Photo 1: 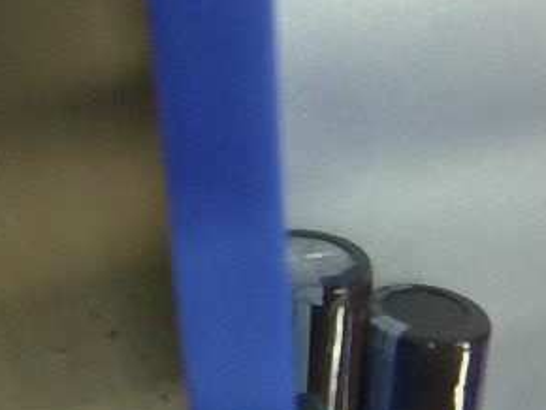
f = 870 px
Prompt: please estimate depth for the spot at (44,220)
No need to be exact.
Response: Around 28 cm

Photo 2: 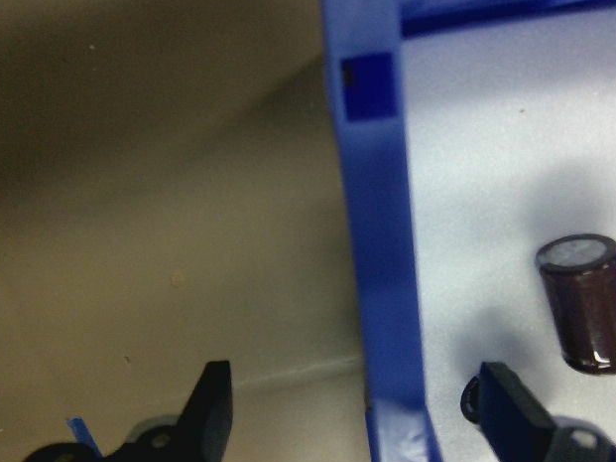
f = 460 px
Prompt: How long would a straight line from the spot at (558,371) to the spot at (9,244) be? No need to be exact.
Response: Around 28 cm

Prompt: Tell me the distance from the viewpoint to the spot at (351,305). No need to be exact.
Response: Around 23 cm

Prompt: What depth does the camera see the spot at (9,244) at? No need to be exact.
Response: Around 23 cm

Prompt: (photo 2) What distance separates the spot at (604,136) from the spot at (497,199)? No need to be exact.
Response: Around 5 cm

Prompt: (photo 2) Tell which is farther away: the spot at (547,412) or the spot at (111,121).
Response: The spot at (111,121)

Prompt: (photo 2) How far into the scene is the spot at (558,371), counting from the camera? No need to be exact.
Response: Around 22 cm

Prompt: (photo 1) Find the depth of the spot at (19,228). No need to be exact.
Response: Around 27 cm

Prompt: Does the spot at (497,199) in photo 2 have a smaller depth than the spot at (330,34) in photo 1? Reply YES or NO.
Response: YES

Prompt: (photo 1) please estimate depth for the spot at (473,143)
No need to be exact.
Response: Around 30 cm

